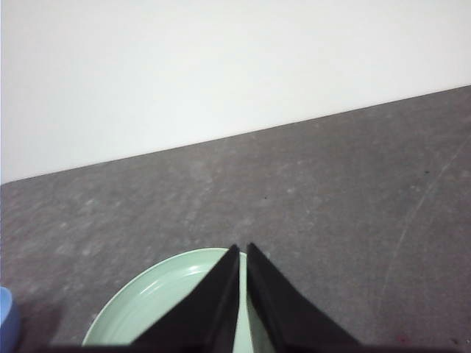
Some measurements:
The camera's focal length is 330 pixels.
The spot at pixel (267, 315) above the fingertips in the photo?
No.
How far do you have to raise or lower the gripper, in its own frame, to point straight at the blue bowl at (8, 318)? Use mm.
It's 195mm down.
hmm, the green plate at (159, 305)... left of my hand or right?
Easy: left.
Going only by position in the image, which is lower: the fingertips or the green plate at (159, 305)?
The green plate at (159, 305) is lower in the image.
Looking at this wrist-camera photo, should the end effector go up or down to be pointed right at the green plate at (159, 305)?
Move the hand down.
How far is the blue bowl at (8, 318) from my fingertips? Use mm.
About 357mm straight-line.
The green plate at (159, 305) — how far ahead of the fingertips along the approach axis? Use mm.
Close to 193mm.
